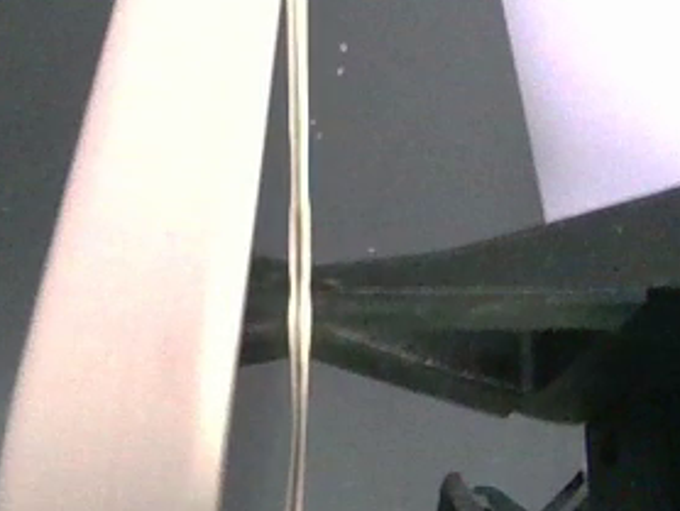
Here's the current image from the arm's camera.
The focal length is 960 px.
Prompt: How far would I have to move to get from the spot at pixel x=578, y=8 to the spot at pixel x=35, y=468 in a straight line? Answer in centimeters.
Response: 64.5 cm

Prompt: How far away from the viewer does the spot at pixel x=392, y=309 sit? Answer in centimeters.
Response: 15.9 cm

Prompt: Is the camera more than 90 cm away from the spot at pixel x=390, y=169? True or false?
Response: False

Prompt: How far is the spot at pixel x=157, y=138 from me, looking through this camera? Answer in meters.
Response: 0.098 m

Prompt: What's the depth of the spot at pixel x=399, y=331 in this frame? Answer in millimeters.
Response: 177 mm

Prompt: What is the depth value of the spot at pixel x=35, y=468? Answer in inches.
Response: 3.4 in

